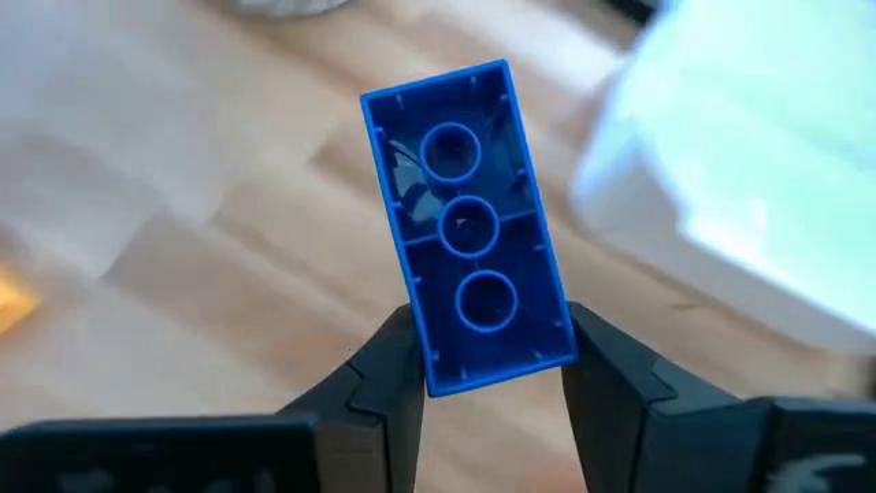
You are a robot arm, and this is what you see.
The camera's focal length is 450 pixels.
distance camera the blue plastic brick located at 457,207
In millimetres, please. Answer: Approximately 85 mm.
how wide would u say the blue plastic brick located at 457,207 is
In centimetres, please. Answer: Approximately 2.9 cm.
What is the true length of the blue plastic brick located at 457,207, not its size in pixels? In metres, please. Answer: Approximately 0.059 m.
